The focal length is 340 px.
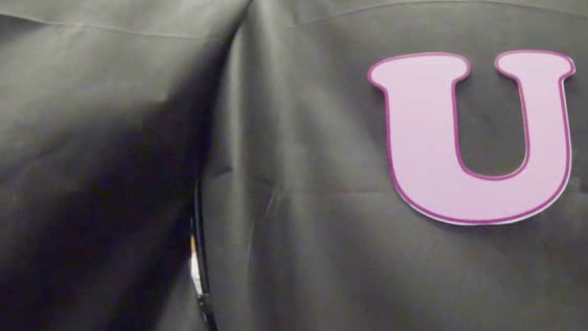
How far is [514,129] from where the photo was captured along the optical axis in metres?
0.348

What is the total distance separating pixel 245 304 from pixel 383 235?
21.2 centimetres

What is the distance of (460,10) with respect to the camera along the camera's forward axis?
0.425 meters

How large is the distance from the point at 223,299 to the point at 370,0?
1.802 feet

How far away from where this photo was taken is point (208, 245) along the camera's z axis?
46.7cm

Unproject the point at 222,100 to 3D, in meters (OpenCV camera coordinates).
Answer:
(-0.112, -0.115, 0.508)

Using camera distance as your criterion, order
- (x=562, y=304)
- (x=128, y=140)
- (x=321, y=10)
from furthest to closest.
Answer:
1. (x=321, y=10)
2. (x=128, y=140)
3. (x=562, y=304)

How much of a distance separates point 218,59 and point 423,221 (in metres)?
0.417

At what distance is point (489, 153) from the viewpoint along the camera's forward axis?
0.352 meters

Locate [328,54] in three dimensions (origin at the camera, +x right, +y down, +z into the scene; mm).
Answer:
(37, -183, 474)

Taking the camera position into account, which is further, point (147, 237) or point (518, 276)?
point (147, 237)

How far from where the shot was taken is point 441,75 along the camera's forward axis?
392 mm

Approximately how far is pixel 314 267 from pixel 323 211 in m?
0.076

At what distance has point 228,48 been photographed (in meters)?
0.542

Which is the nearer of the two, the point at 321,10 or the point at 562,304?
the point at 562,304

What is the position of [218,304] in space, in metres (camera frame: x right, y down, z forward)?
(-0.120, 0.214, 0.448)

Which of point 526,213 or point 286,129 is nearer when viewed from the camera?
point 526,213

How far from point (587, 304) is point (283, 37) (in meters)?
0.605

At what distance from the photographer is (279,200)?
424 mm

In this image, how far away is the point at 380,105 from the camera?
418 mm

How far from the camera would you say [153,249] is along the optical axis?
414 mm

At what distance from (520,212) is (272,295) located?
32.2 cm

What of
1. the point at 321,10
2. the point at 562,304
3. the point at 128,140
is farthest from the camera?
the point at 321,10
